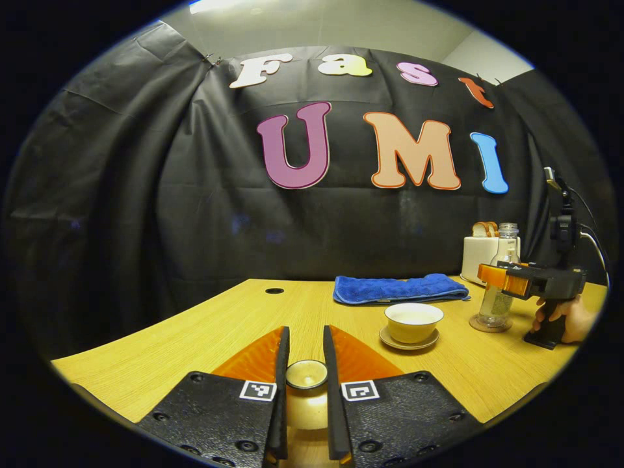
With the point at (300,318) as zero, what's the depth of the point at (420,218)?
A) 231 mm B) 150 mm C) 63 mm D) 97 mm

A

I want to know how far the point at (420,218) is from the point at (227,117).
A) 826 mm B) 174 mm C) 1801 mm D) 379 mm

A

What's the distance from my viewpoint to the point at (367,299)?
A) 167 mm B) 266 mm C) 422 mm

C

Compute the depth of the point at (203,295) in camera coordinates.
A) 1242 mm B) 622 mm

B

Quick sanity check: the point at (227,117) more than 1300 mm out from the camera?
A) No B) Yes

A

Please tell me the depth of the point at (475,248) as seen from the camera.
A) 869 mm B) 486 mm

B

